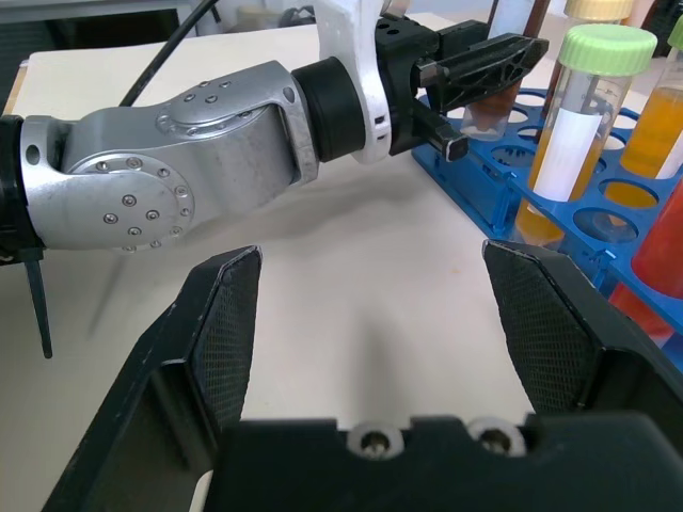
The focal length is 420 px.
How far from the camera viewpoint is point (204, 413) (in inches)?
2.56

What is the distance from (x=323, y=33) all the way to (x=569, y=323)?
0.18 meters

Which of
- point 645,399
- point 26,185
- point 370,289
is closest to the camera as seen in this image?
point 645,399

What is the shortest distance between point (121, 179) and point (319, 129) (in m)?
0.09

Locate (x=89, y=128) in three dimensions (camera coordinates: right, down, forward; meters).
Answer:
(-0.101, -0.052, 0.170)

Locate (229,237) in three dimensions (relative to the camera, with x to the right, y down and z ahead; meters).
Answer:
(-0.062, -0.010, 0.246)

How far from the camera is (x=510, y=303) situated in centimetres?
9.0

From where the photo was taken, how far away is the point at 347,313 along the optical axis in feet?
0.68

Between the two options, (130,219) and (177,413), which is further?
(130,219)

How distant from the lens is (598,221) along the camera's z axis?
19.8 centimetres

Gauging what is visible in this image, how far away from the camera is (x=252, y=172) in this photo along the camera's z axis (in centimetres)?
18.2

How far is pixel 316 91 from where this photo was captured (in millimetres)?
186

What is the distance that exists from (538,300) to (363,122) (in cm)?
14.0

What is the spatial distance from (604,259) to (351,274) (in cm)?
11.6

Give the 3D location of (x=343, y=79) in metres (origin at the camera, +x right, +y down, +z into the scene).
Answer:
(0.003, -0.079, 0.187)

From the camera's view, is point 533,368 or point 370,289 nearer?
point 533,368

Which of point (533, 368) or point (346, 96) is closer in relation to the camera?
point (533, 368)

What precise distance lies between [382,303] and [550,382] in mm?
138

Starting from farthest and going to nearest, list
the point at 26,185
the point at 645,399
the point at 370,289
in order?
the point at 370,289 → the point at 26,185 → the point at 645,399

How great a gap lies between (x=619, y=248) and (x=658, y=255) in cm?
2.1

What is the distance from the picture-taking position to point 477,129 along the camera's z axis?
25.3 centimetres

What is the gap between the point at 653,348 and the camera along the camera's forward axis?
6.1cm

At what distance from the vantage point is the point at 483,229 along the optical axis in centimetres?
25.0
